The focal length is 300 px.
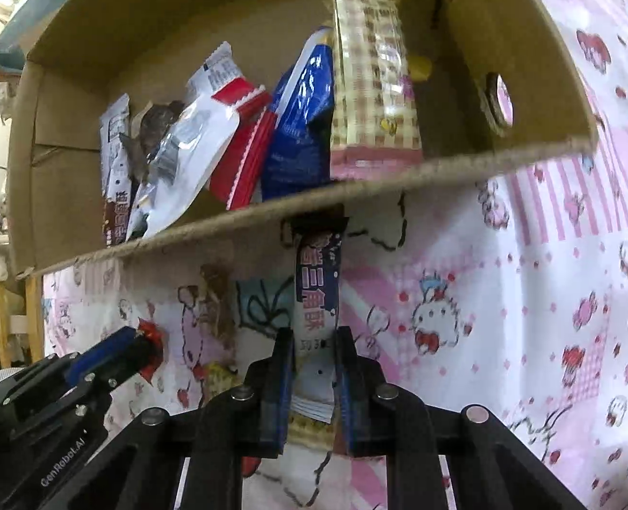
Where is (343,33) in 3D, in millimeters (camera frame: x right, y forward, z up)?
(11, 91, 85)

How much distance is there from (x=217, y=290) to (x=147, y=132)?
113mm

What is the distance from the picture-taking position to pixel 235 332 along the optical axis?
0.537 feet

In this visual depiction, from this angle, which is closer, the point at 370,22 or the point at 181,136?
the point at 370,22

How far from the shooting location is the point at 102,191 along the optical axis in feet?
0.645

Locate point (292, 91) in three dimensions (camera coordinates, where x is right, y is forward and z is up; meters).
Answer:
(-0.009, 0.113, 0.070)

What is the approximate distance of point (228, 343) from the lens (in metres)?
0.164

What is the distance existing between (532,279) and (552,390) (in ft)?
0.187

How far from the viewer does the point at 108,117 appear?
7.39 inches

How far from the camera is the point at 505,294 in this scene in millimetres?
114

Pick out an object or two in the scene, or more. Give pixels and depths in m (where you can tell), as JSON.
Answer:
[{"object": "checked wafer pack", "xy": [373, 76], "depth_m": 0.094}, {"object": "round table", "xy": [614, 277]}]

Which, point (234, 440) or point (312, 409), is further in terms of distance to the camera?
point (312, 409)

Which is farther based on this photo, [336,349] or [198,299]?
[198,299]

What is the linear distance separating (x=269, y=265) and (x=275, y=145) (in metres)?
0.068

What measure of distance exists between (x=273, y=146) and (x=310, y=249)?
0.153ft

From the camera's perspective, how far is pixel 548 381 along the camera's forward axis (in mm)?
98

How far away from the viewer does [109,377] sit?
12.1 centimetres

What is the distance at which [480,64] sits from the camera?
0.084 m
